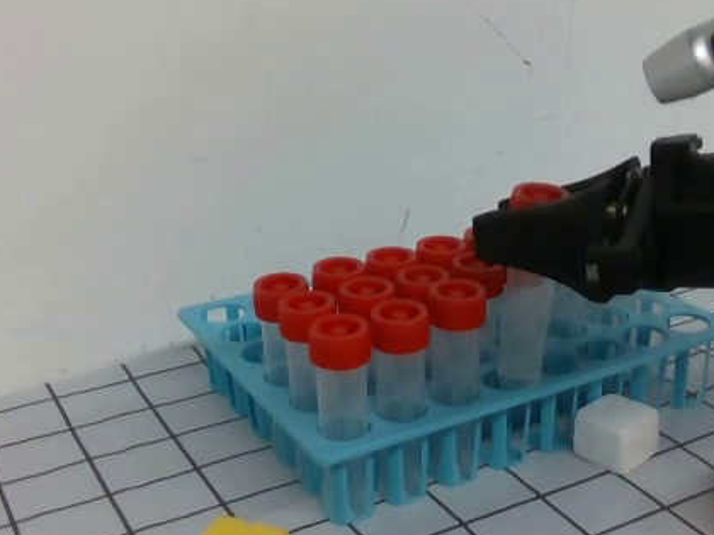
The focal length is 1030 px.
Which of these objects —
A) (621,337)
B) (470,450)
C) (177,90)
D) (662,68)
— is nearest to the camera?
(662,68)

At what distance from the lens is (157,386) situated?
2.252 feet

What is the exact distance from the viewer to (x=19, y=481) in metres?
0.580

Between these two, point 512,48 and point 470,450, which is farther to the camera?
point 512,48

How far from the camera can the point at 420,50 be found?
766mm

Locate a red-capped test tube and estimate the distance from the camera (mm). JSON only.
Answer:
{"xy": [521, 318], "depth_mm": 551}

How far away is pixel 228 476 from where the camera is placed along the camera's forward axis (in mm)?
577

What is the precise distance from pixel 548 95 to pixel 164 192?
330mm

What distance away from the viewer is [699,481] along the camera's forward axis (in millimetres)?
557

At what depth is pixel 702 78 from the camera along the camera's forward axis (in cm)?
43.6

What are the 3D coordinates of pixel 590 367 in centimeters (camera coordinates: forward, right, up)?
(57.6, 13.2, -5.7)

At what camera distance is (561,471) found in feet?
1.872

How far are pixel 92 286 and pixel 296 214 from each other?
0.503 ft

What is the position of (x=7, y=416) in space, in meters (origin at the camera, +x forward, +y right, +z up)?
(0.652, -0.216, -0.093)

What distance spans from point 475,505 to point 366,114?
328mm

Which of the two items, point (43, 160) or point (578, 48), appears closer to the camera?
point (43, 160)

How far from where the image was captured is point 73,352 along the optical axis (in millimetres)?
701

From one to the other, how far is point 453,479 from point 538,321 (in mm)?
98
